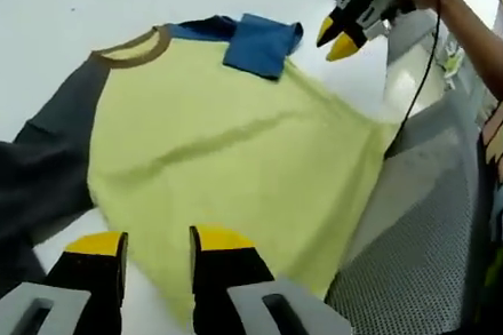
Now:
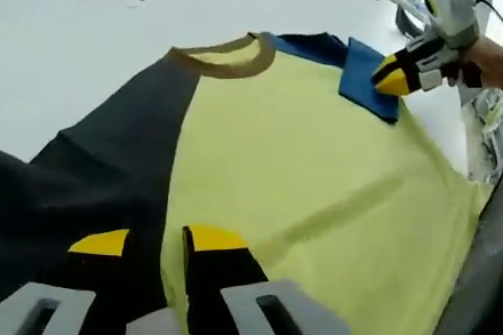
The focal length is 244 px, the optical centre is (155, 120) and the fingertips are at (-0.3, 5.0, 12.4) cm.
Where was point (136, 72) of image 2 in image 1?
[70, 73]
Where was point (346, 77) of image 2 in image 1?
[232, 49]
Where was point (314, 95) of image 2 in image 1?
[202, 68]
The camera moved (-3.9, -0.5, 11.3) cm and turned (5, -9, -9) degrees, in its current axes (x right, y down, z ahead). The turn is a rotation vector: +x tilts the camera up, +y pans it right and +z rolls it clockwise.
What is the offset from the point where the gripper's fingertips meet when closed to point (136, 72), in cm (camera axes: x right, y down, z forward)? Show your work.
Match in image 1: (70, 73)
Lens distortion: too large to triangulate
Estimated depth ≈ 23.6 cm
Right of the camera = (x - centre x) × depth / focal length = (136 - 155) × 23.6 / 244 = -1.8 cm
Down from the camera = (y - centre y) × depth / focal length = (72 - 120) × 23.6 / 244 = -4.6 cm
Offset = (right, down, depth) - fingertips = (-1.8, -4.6, 23.6) - (-0.3, 5.0, 12.4) = (-1.5, -9.6, 11.2) cm
Would the fingertips close on that exact spot? no
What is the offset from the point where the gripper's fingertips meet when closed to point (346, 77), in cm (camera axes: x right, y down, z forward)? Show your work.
Match in image 1: (232, 49)
Lens distortion: too large to triangulate
Estimated depth ≈ 21.5 cm
Right of the camera ≈ 22.4 cm
Down from the camera ≈ -5.1 cm
Offset = (right, down, depth) - fingertips = (22.4, -5.1, 21.5) - (-0.3, 5.0, 12.4) = (22.7, -10.1, 9.1) cm
Would the fingertips close on that exact spot? no
